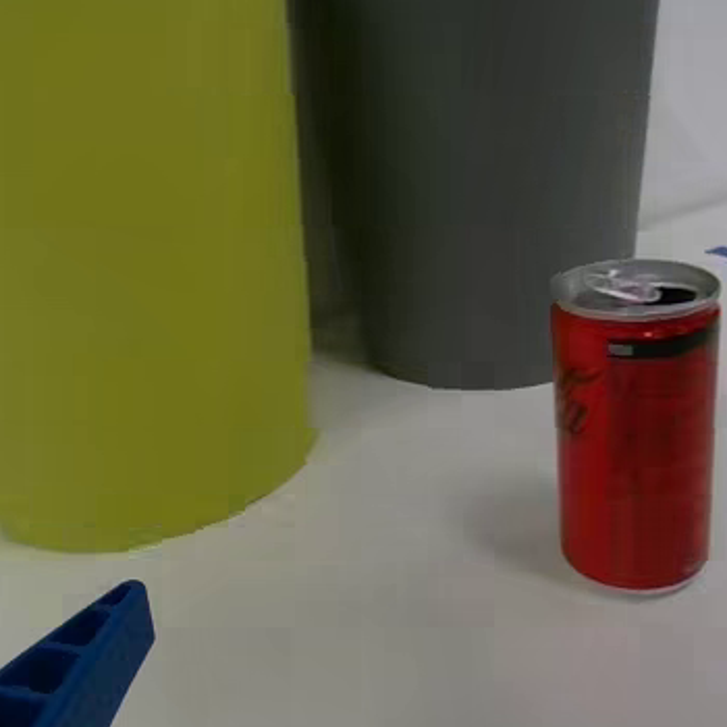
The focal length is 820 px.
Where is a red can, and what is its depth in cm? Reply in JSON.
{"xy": [636, 368], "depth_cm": 24.1}
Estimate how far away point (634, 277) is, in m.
0.268
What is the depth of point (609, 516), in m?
0.266
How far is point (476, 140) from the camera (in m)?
0.374
